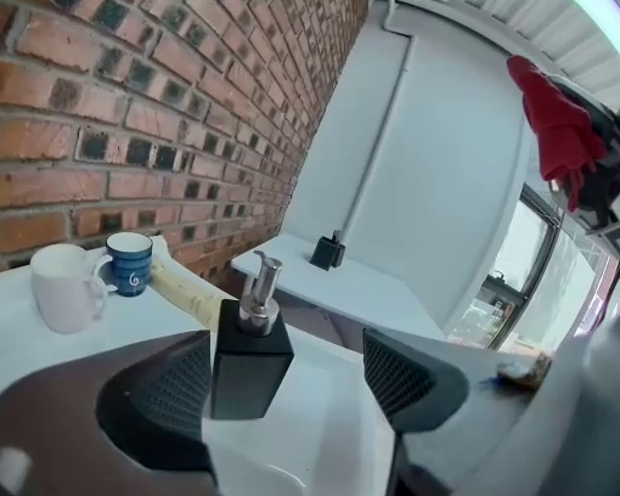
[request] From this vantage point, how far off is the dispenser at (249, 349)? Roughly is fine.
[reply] 12 centimeters
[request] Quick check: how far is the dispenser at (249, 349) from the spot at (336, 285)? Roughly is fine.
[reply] 59 centimeters
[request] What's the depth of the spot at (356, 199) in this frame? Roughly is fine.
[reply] 105 centimeters
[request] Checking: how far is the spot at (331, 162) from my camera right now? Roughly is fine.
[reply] 105 centimeters
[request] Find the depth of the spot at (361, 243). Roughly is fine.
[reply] 110 centimeters
